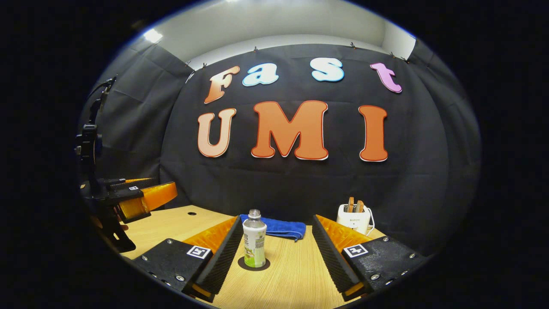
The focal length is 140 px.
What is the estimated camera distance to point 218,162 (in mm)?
702

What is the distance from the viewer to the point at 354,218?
1.203 feet

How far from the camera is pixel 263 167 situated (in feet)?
2.068

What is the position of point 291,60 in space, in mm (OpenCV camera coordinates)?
(101, -733, 688)

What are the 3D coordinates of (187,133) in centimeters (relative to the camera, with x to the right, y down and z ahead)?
(-60.9, -19.4, 78.8)

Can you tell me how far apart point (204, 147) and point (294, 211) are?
0.640 meters

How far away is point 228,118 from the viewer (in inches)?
27.78

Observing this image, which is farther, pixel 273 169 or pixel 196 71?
pixel 196 71

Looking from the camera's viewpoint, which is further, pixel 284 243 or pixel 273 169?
pixel 273 169

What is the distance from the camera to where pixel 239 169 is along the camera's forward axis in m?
0.662

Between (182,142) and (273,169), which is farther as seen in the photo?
(182,142)

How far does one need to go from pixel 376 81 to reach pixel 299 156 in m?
0.713

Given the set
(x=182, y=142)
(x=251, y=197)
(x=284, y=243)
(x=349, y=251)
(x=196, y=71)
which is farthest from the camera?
(x=196, y=71)

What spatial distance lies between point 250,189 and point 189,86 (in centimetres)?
114.0

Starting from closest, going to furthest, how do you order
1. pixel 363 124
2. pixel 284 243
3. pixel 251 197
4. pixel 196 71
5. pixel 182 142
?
pixel 284 243 < pixel 363 124 < pixel 251 197 < pixel 182 142 < pixel 196 71

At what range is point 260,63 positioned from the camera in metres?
0.746

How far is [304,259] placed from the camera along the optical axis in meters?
0.319

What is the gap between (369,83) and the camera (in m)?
0.526

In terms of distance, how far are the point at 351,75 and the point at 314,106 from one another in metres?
0.369

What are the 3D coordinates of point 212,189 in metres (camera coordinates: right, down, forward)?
(-0.363, 0.203, 0.705)

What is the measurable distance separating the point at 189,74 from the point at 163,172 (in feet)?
3.751

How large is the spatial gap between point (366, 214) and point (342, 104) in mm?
558

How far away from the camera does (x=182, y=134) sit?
0.797 meters
